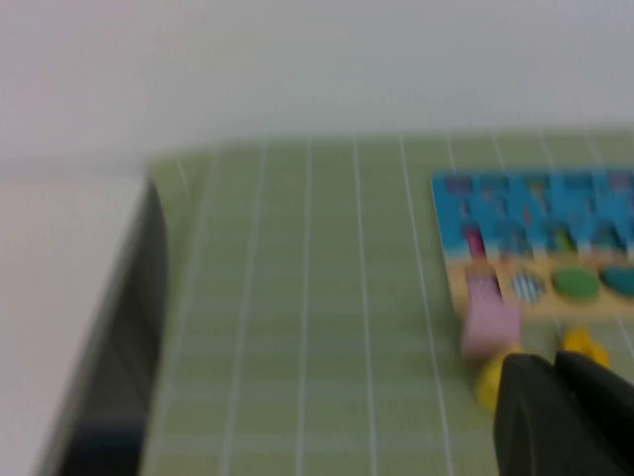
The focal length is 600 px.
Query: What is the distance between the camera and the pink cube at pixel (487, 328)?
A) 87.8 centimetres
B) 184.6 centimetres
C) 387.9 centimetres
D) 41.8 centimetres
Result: D
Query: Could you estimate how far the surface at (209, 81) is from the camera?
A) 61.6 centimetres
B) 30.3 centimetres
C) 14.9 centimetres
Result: A
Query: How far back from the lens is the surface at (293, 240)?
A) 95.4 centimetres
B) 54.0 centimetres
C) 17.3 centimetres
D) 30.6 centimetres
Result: B
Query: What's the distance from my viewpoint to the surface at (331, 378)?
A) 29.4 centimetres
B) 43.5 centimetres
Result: B
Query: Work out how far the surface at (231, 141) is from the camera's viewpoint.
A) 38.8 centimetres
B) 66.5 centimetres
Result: B
